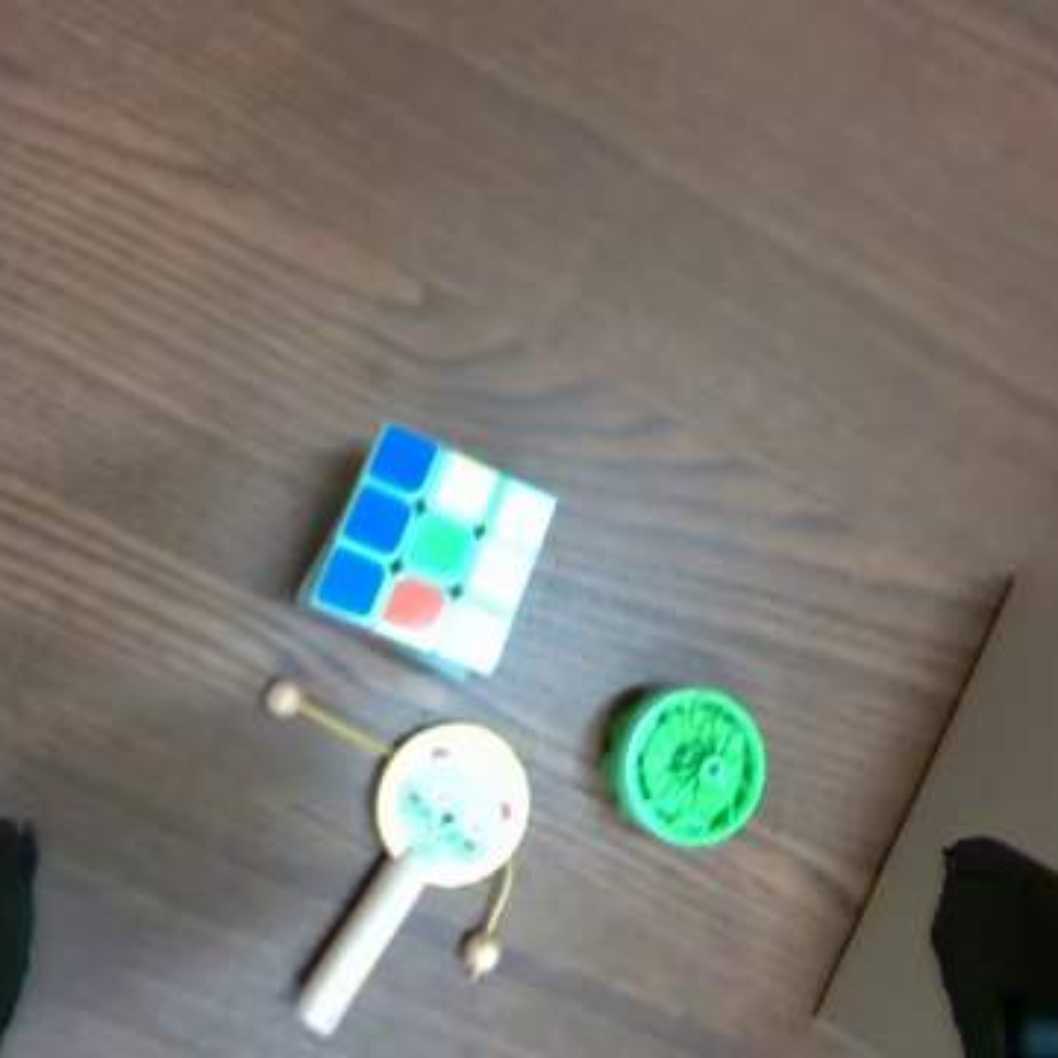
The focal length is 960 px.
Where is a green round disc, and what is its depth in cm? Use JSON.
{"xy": [686, 762], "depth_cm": 31.8}
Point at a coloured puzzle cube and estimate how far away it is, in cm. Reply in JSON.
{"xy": [433, 548], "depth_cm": 27.0}
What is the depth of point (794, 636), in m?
0.359
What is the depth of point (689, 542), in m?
0.352
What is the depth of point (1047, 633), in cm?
34.9
